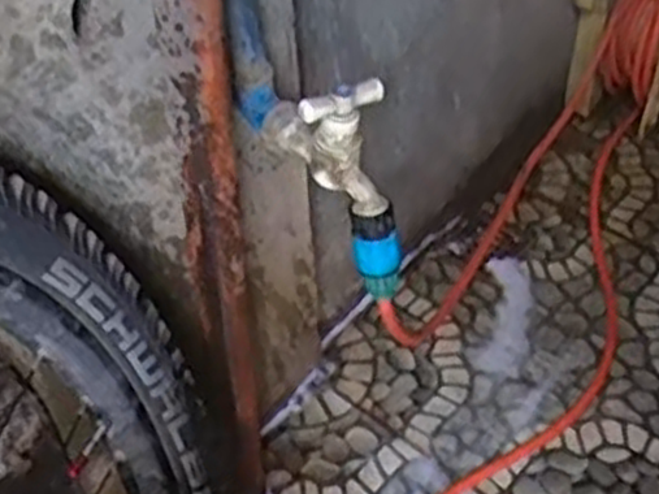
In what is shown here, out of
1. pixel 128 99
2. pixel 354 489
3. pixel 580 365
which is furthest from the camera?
pixel 580 365

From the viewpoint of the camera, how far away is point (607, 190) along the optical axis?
1.214 m

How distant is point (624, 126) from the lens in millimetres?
1299

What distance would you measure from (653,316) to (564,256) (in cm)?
12.6

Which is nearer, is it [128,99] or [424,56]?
[128,99]

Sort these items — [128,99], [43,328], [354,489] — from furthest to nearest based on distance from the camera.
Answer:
[354,489] → [128,99] → [43,328]

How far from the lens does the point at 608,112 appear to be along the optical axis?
1.345 metres

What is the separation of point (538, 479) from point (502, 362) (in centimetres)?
15.4

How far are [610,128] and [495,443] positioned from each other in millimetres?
548

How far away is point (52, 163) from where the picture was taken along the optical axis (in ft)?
1.936

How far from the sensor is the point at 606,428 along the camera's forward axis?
95.9 cm

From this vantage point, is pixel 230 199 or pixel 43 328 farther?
pixel 230 199

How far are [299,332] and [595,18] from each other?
0.581m

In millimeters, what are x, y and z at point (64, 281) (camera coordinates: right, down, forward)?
(-156, 20, 550)

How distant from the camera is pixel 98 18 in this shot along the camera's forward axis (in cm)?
57.1

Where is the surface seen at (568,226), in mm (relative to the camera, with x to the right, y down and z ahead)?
(298, -25, 1169)

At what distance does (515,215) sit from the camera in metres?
1.200

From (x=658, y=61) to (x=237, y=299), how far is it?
29.78 inches

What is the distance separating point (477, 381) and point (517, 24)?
0.430 metres

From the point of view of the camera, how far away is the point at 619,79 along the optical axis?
1.249 meters

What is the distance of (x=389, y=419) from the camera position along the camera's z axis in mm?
987

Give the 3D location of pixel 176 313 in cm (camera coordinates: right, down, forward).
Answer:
(-12.3, 5.4, 74.9)

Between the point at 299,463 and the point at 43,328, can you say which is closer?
the point at 43,328
